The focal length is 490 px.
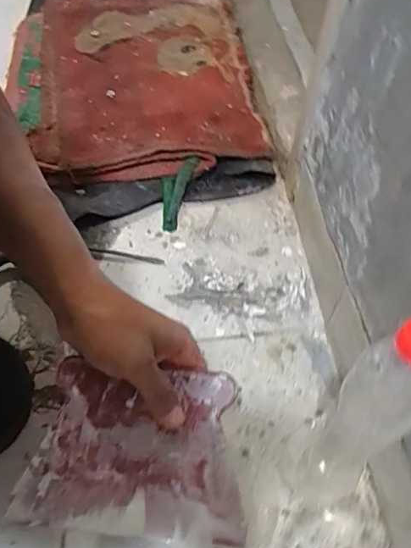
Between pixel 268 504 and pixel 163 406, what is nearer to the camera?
pixel 163 406

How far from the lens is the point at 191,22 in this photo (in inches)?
30.69

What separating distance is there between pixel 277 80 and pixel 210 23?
0.610 feet

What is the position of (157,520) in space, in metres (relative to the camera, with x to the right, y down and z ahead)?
(-0.035, 0.179, 0.351)

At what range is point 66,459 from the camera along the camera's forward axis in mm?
363

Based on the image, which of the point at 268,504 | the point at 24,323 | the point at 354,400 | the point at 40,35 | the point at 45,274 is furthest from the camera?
the point at 40,35

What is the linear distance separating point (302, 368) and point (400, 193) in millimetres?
228

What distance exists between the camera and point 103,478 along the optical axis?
1.173 feet

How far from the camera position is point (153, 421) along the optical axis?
36.3cm

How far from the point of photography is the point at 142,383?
342 mm

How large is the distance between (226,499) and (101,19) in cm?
72.9

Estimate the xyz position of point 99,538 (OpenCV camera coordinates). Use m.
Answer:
(-0.090, 0.224, 0.413)

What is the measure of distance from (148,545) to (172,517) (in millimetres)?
85

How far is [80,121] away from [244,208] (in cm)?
25.2

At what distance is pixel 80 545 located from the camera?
16.12 inches

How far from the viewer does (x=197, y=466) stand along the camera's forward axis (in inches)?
14.20

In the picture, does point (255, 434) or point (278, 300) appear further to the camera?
point (278, 300)

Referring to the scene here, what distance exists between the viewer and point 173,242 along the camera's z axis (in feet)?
1.92

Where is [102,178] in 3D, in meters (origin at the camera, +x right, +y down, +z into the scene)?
(-0.127, -0.118, 0.607)

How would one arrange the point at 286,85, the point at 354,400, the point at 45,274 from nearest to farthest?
the point at 354,400
the point at 45,274
the point at 286,85

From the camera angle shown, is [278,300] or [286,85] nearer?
[278,300]

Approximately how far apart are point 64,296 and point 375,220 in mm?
250

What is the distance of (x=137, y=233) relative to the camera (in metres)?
0.59
